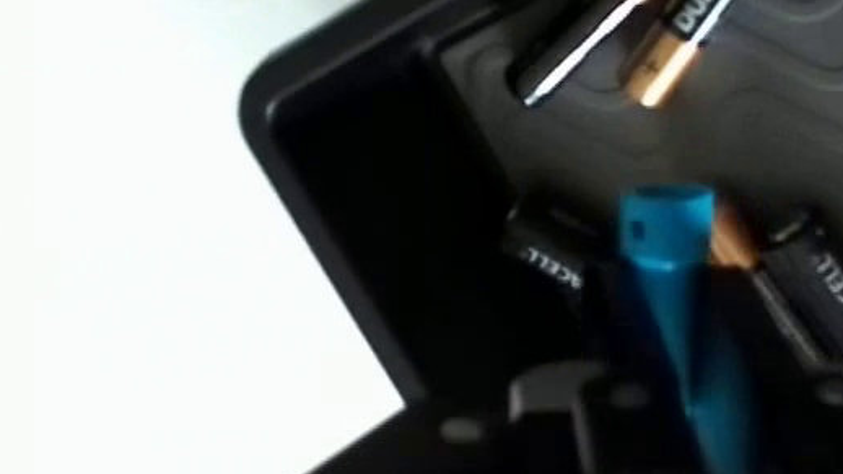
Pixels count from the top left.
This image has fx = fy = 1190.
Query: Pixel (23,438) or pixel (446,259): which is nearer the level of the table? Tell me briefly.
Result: It's pixel (23,438).
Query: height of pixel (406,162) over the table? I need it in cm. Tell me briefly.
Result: Its height is 3.1 cm.
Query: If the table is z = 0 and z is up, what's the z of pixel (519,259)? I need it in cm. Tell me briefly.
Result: Its height is 1.8 cm.
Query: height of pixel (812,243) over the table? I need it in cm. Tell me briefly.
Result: It's 1.5 cm up.
